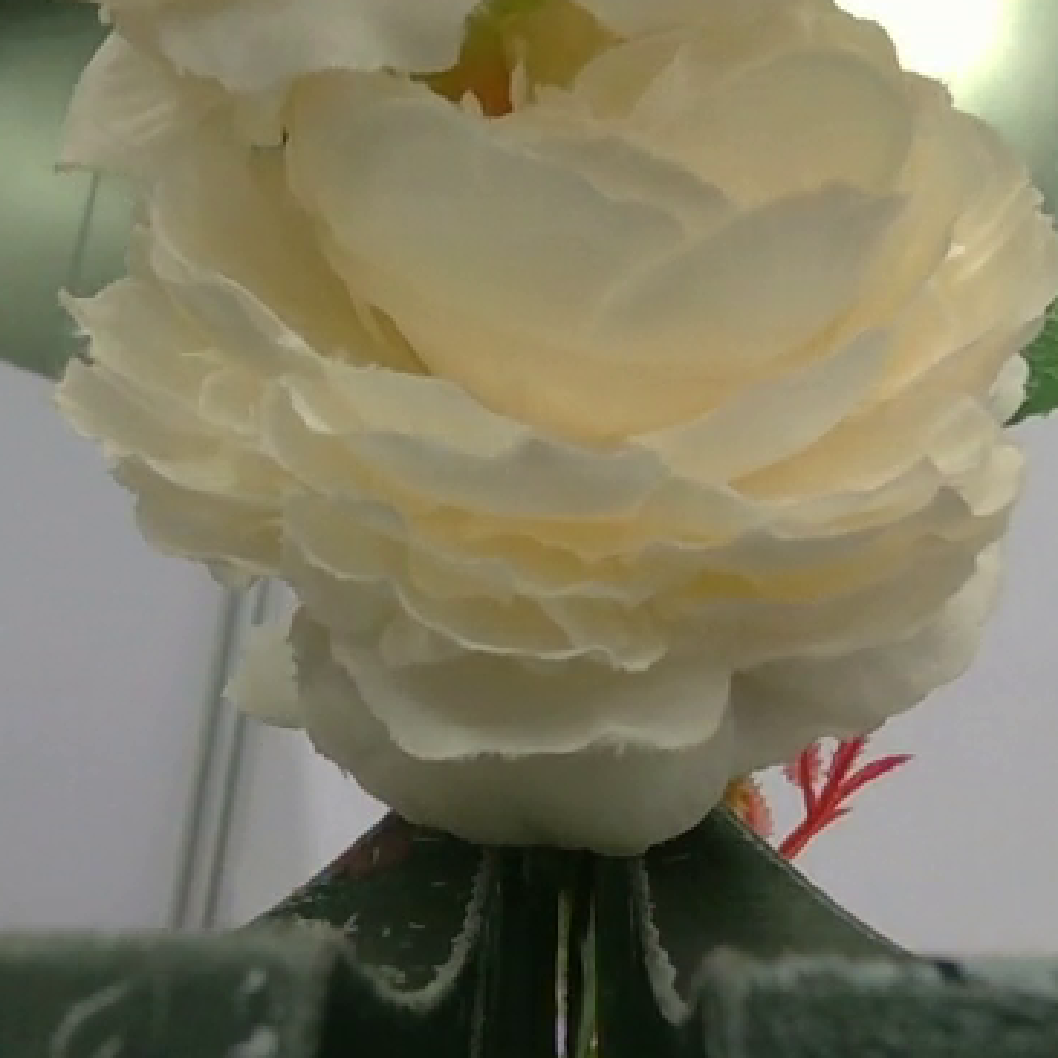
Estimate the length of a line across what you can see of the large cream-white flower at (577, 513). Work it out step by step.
Real size ≈ 5.3 cm
Opposite edges: (545, 85), (602, 848)
Apparent size = √((602 − 545)² + (848 − 85)²) = 765 px
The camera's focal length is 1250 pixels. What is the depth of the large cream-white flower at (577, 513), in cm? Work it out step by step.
Depth = focal length × real size ÷ apparent size = 1250 × 5.3 ÷ 765 = 8.7 cm
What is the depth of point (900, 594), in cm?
8.6
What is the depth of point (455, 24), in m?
0.077
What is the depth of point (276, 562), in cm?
8.7
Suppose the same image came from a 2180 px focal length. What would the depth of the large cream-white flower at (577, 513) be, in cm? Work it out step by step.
Depth = focal length × real size ÷ apparent size = 2180 × 5.3 ÷ 765 = 15.1 cm
